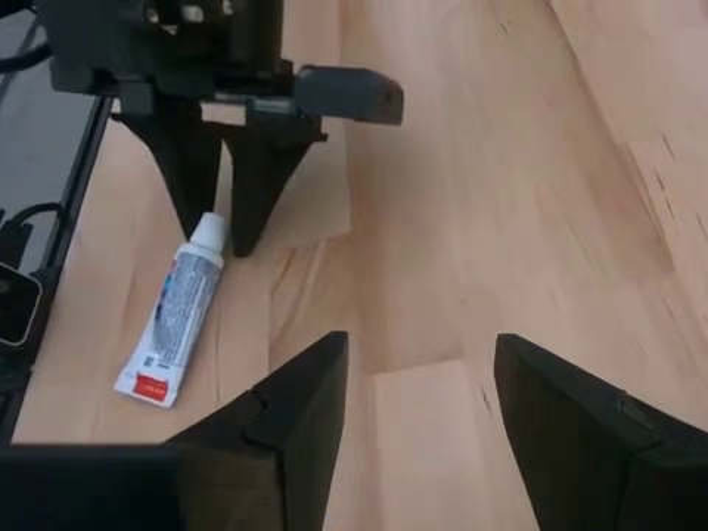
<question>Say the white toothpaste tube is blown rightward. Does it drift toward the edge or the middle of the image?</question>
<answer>The middle.</answer>
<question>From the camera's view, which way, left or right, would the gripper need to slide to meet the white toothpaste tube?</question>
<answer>Left.</answer>
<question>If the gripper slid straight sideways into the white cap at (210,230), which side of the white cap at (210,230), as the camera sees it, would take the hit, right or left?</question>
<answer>Right.</answer>
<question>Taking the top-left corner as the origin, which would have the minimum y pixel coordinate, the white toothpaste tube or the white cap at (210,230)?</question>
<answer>The white cap.</answer>
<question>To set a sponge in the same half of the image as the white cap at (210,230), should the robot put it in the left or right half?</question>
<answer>Left.</answer>
